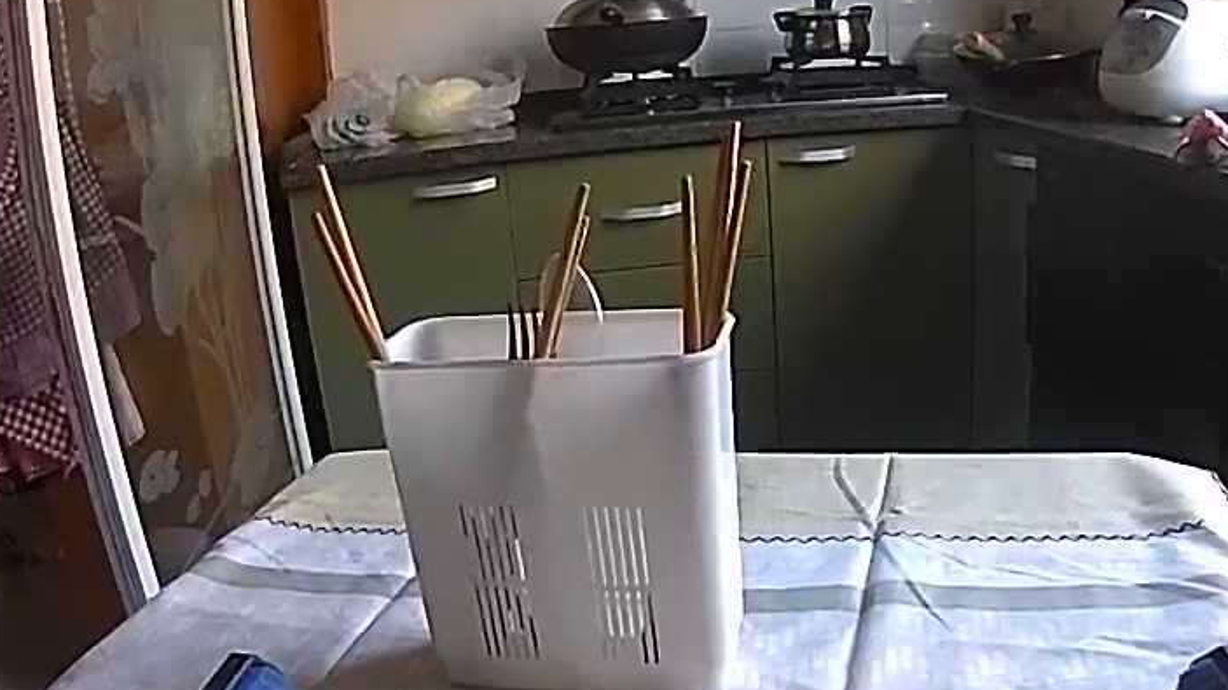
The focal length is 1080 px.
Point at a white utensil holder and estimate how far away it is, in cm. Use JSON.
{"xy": [570, 493], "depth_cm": 42.0}
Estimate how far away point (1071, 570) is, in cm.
52.7
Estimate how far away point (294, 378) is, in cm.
182.6
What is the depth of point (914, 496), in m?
0.624
